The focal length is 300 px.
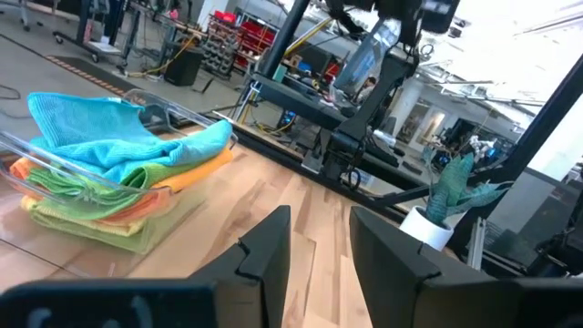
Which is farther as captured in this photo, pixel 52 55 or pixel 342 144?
pixel 52 55

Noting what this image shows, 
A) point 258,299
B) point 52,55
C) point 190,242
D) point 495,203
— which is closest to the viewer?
point 258,299

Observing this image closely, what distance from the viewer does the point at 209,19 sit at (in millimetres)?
4261

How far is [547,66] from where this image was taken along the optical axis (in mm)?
3751

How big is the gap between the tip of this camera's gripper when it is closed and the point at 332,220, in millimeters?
461

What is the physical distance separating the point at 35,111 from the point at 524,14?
5034 millimetres

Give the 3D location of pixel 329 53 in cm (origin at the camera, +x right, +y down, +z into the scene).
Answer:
(43.5, -140.3, 363.8)

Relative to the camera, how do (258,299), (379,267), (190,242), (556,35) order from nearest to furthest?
(258,299), (379,267), (190,242), (556,35)

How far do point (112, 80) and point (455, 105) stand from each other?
13.572 ft

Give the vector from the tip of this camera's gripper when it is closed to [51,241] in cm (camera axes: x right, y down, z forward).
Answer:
(-22.1, 4.6, 14.4)

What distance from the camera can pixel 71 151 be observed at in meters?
0.28

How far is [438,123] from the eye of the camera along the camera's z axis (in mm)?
3868

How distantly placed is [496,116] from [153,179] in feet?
15.25

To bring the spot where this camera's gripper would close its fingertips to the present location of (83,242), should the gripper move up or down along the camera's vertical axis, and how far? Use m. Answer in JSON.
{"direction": "down", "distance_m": 0.050}

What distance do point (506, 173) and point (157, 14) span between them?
416.1 centimetres

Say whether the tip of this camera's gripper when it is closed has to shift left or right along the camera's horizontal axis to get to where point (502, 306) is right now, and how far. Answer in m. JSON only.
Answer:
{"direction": "right", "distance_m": 0.017}

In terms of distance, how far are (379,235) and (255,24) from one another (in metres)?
4.74

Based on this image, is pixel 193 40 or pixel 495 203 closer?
pixel 495 203

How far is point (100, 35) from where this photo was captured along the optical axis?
3454 mm

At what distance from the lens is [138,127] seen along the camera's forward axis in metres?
0.40

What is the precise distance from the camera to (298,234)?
0.46 meters

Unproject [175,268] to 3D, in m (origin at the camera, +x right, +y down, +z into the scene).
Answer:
(-0.119, 0.102, 0.295)

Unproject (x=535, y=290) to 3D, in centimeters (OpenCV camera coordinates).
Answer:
(2.9, 1.5, 3.5)

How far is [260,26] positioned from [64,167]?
4.53 m

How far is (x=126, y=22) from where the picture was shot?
352.2 centimetres

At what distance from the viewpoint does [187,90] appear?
355.2cm
